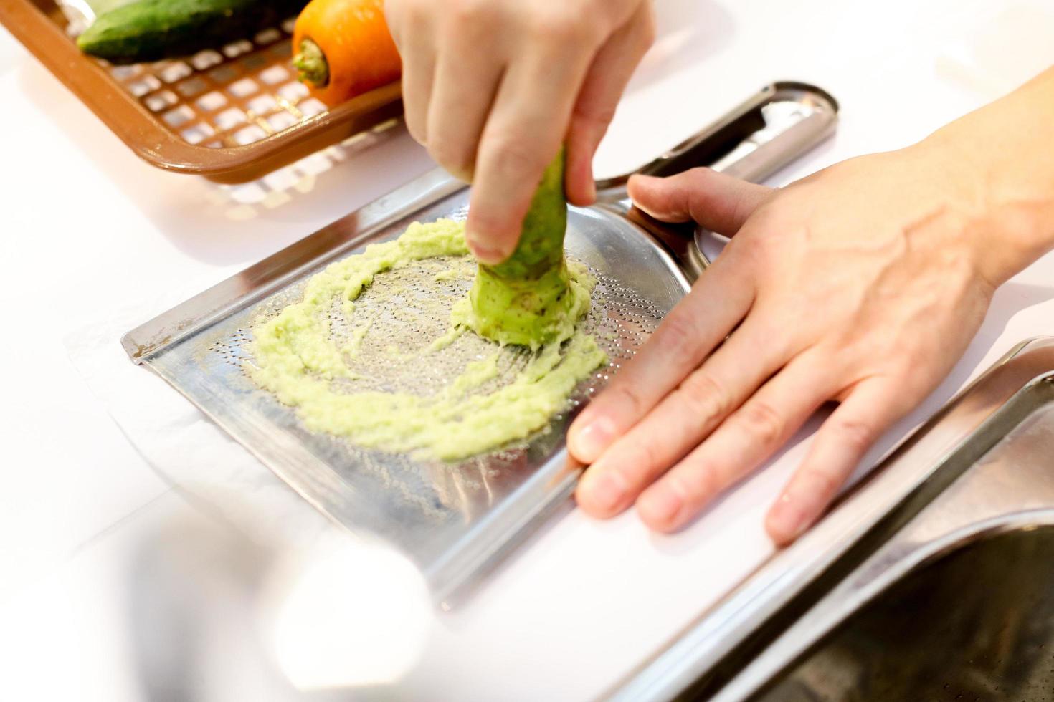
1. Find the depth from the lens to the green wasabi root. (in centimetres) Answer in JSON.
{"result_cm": 32.6}
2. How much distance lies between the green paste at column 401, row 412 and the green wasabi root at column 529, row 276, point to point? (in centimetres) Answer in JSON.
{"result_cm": 5.8}
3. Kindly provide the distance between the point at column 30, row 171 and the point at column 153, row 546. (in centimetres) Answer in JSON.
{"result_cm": 20.5}
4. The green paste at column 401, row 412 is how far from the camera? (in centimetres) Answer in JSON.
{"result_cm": 31.9}
